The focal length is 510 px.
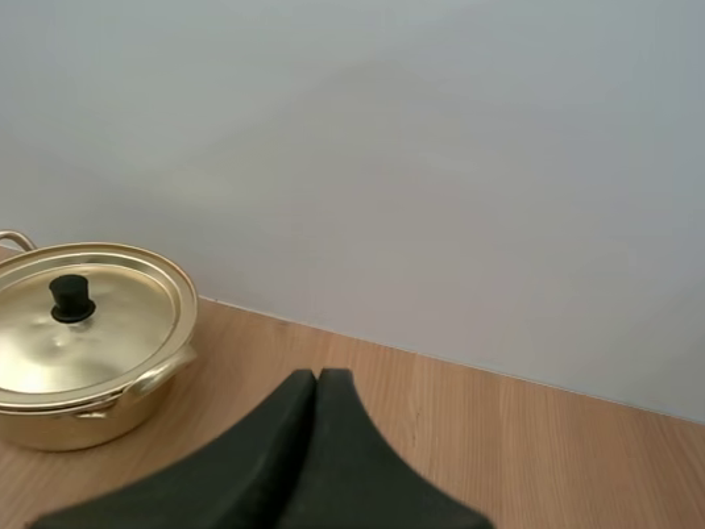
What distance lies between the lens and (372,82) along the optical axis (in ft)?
1.179

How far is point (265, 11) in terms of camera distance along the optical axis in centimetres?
34.7

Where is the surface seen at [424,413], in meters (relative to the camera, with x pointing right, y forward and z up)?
(0.062, 0.436, -0.128)

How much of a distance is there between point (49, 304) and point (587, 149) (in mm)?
399

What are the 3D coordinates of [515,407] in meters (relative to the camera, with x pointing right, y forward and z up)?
(0.147, 0.455, -0.129)

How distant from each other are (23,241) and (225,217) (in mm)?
159

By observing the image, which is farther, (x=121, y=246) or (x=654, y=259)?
(x=121, y=246)

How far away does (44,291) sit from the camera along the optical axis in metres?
0.386

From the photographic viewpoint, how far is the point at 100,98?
412 mm

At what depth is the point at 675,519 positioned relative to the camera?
0.385 metres

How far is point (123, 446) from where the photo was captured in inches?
14.80

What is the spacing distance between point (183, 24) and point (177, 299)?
20.2 cm

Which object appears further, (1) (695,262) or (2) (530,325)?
(2) (530,325)

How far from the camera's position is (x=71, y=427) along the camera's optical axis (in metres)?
0.340

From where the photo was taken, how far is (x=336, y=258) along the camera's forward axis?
1.482 ft

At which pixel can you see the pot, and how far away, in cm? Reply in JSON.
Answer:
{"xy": [70, 353], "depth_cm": 34.4}

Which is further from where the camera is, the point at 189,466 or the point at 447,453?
the point at 447,453

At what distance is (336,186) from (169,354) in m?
0.178
